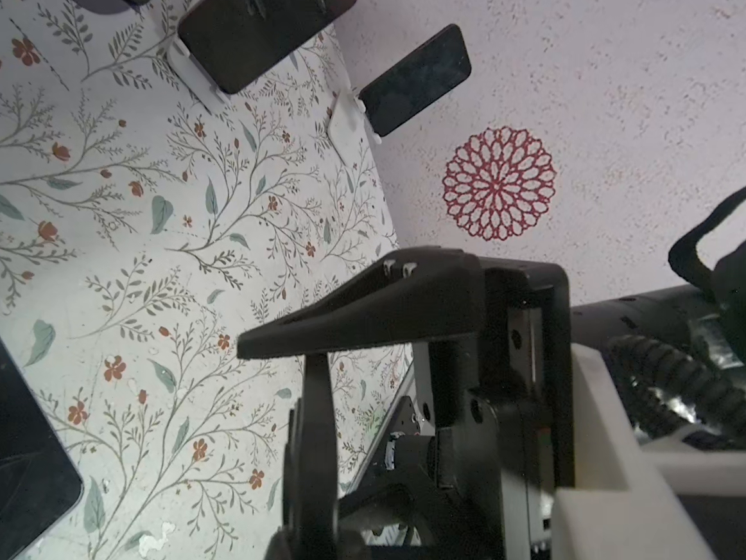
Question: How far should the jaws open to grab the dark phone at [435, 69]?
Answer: 6.7 centimetres

